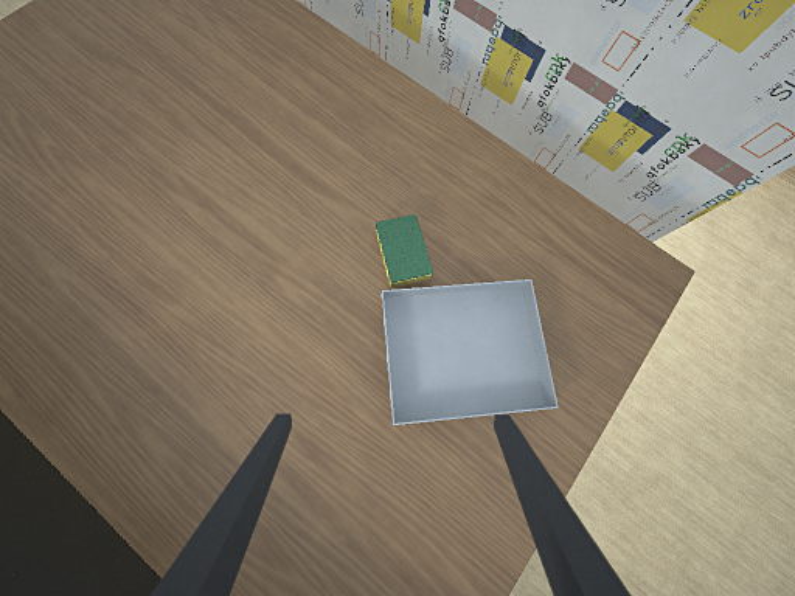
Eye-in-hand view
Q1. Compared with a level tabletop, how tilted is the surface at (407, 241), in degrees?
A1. roughly 0 degrees

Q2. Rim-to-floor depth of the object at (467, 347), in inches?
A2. roughly 1.1 inches

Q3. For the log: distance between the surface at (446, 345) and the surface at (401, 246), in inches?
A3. roughly 5.8 inches

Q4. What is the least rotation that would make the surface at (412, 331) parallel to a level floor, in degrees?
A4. roughly 0 degrees

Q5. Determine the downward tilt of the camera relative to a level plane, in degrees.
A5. roughly 74 degrees

